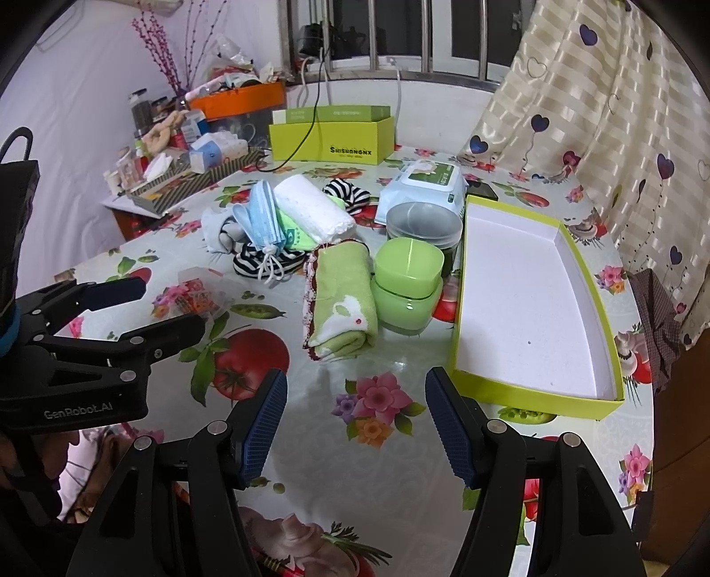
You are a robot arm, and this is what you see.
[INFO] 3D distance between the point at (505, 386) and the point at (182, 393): 236 mm
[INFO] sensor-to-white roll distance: 260 mm
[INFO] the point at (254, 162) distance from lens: 584 mm
